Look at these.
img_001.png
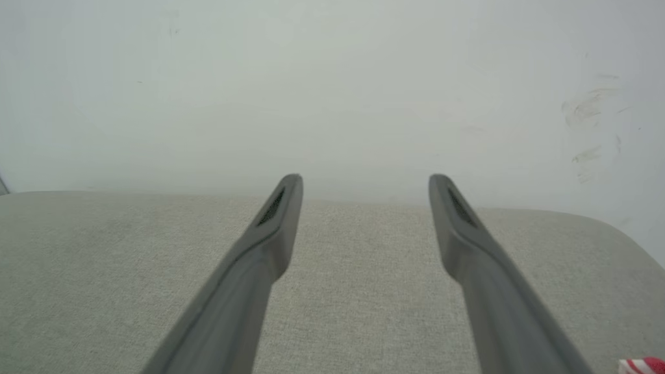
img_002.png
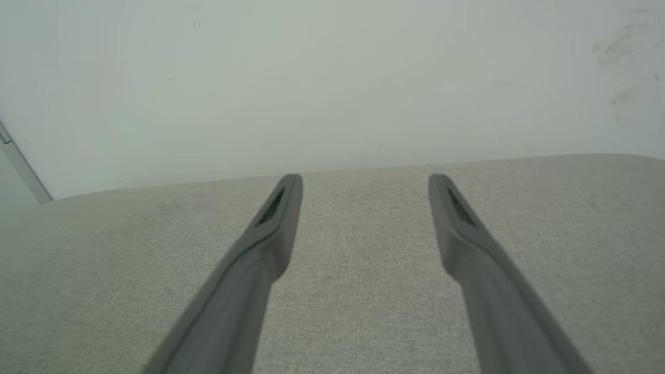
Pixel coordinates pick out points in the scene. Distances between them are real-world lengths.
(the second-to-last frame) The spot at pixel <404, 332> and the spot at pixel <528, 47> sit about 47.2 centimeters from each other.
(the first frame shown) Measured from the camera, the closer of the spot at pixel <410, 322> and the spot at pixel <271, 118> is the spot at pixel <410, 322>.
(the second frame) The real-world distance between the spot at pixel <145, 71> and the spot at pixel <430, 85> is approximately 58.8 centimeters.
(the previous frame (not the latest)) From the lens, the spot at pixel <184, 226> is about 46.0 centimeters away.
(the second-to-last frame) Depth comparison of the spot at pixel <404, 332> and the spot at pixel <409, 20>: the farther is the spot at pixel <409, 20>.
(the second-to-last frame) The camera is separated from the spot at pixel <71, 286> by 36.9 centimeters.
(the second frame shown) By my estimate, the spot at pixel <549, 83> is 50.9 centimeters from the camera.
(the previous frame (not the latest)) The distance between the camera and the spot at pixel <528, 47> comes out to 46.9 centimeters.
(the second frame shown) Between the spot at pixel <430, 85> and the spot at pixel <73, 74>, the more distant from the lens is the spot at pixel <73, 74>.
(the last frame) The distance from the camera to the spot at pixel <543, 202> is 32.8 centimeters.
